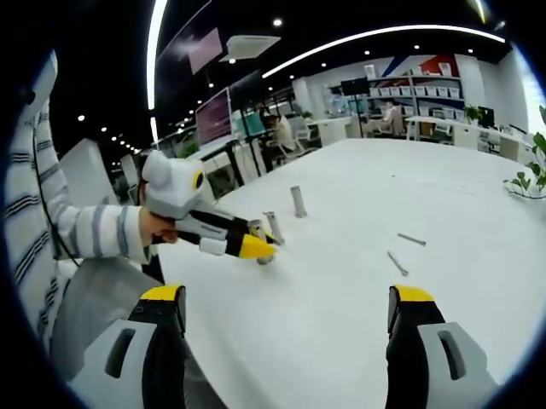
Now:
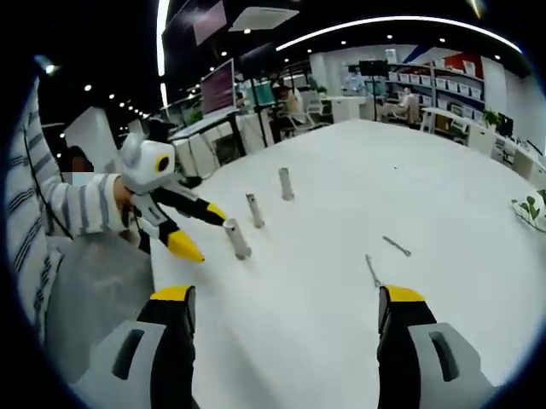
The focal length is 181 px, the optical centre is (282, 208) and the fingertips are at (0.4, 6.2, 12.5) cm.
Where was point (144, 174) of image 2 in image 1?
[181, 194]
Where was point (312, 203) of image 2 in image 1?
[326, 216]
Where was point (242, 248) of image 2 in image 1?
[267, 262]
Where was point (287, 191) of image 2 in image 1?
[300, 208]
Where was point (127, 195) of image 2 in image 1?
[156, 222]
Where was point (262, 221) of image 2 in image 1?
[281, 239]
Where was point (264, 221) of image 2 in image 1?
[283, 238]
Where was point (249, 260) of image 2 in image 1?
[273, 272]
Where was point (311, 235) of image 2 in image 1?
[332, 243]
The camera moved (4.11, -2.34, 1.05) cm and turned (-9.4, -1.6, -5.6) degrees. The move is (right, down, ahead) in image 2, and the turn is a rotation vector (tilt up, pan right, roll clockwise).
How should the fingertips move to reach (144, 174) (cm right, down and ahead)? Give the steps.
Same point in image 1: (181, 194)
Lens distortion: too large to triangulate
Depth by eye ≈ 18.1 cm
Right of the camera ≈ -17.8 cm
Down from the camera ≈ -4.4 cm
Offset = (right, down, depth) − fingertips = (-17.8, -4.4, 18.1) − (0.4, 6.2, 12.5) = (-18.2, -10.6, 5.6) cm
Between the fingers? no
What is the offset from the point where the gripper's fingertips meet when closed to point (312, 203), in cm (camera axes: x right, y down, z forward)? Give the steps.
Same point in image 1: (326, 216)
Lens distortion: small
Without the rotation = (326, 216) rotated by (9.4, 1.6, 5.6) degrees = (332, 191)
Parallax in x = 332 − 312 = 20 px
Pixels from centre = 332 − 282 = 50 px
Depth = (focal length × move right − pixels from centre × move ahead) ÷ parallax = (181 × 4.11 − 50 × 1.05) ÷ 20 = (743.91 − 52.5) ÷ 20 = 691.41 ÷ 20 = 34.6 cm
Right of the camera ≈ 5.9 cm
Down from the camera ≈ -1.0 cm
Offset = (right, down, depth) − fingertips = (5.9, -1.0, 34.6) − (0.4, 6.2, 12.5) = (5.5, -7.2, 22.1) cm
Between the fingers? no
